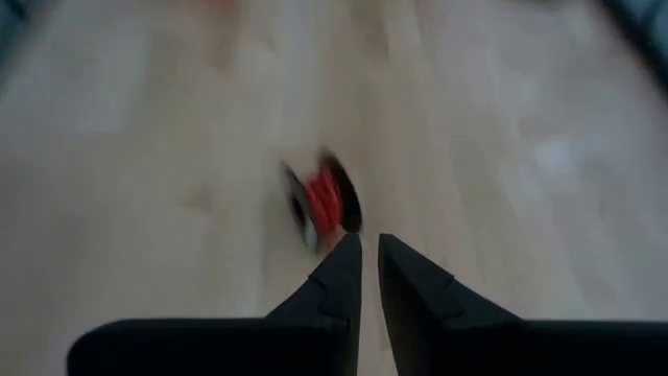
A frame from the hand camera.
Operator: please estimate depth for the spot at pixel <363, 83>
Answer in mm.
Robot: approximately 356 millimetres
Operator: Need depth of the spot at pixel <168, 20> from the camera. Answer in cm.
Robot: approximately 36.8 centimetres
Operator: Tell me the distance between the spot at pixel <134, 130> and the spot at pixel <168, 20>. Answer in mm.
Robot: approximately 152 millimetres
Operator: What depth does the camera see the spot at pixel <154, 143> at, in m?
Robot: approximately 0.290 metres
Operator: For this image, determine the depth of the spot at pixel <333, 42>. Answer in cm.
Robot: approximately 38.2 centimetres
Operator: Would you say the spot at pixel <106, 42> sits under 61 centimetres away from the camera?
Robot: yes
